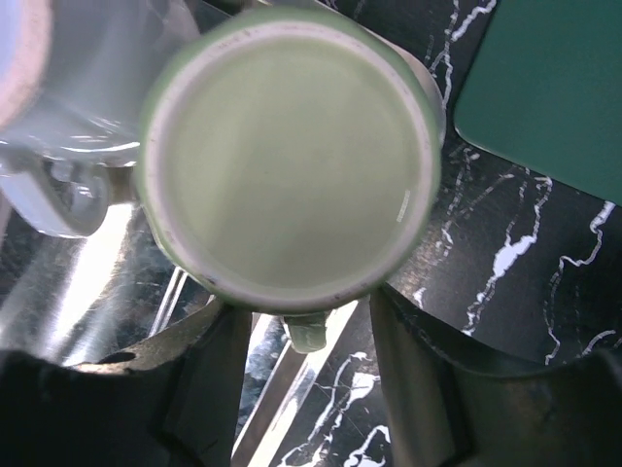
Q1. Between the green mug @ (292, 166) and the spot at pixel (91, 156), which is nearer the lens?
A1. the green mug @ (292, 166)

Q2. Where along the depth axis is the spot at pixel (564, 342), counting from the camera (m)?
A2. 0.222 m

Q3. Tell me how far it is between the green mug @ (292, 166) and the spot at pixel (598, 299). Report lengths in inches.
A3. 8.4 in

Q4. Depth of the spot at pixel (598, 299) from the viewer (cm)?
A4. 21.5 cm

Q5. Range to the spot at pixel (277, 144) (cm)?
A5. 9.3 cm

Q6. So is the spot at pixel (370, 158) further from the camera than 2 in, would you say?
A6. yes

